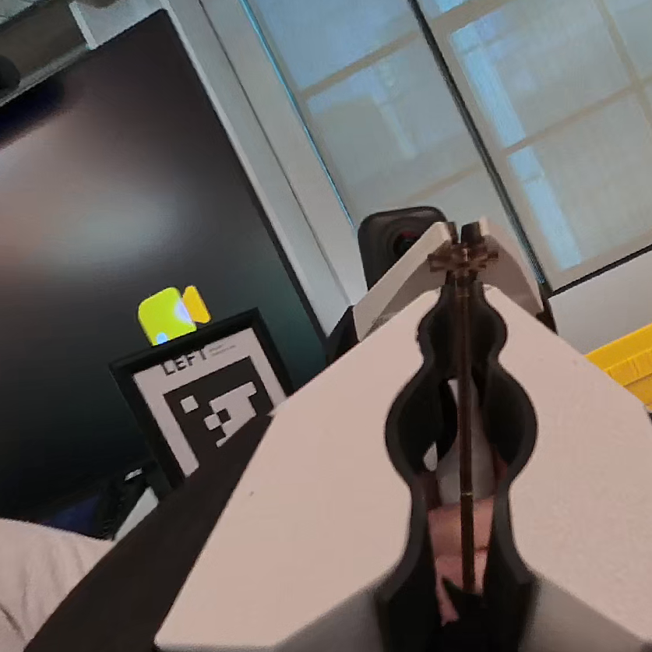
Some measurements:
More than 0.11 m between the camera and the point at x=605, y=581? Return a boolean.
False
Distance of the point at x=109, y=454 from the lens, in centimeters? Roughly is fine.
181 cm.
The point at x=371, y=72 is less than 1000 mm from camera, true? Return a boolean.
False
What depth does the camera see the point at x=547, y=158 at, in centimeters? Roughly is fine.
283 cm.
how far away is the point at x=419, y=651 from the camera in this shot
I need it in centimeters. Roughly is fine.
8 cm.
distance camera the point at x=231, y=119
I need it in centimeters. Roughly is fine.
288 cm.
